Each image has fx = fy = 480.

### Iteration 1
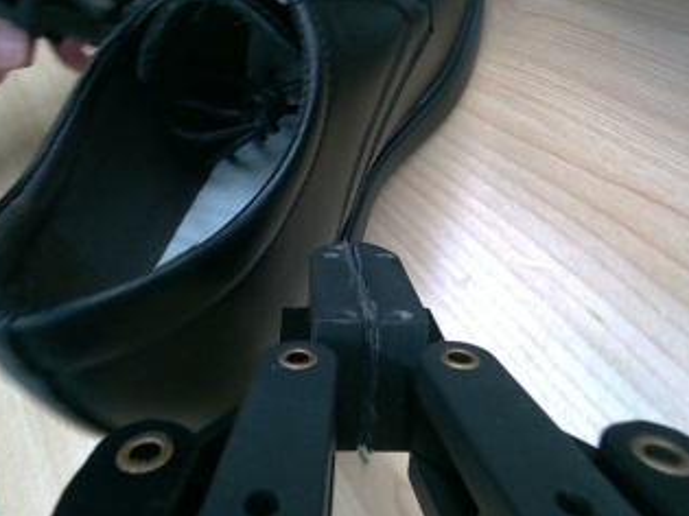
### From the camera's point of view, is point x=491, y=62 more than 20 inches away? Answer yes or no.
no

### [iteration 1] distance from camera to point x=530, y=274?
6.4 inches

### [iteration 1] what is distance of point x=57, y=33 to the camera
7.0 inches


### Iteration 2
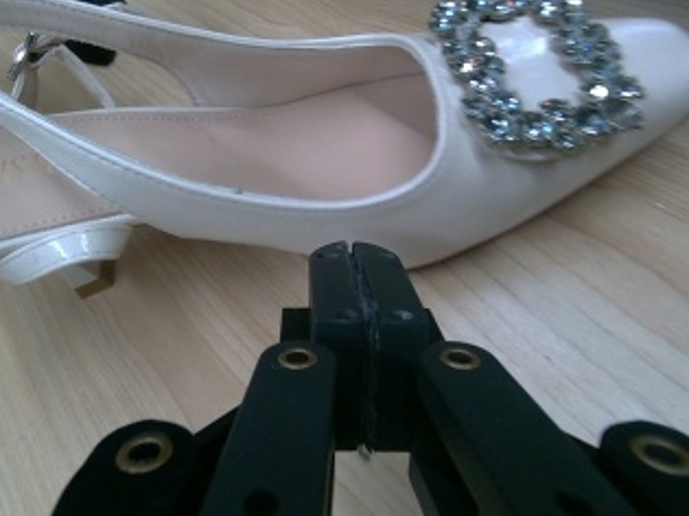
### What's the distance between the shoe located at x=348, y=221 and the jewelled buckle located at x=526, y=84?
2.3 inches

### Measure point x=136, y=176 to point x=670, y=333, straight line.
5.4 inches

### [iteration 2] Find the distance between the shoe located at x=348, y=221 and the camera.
4.5 inches

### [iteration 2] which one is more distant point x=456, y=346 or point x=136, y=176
point x=136, y=176

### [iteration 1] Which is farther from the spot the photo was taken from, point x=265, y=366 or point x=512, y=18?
point x=512, y=18

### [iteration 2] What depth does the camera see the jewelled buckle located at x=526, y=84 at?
4.8 inches

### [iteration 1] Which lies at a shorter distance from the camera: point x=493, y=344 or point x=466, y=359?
point x=466, y=359

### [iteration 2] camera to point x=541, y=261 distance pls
5.5 inches

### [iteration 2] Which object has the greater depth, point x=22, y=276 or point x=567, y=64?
point x=22, y=276

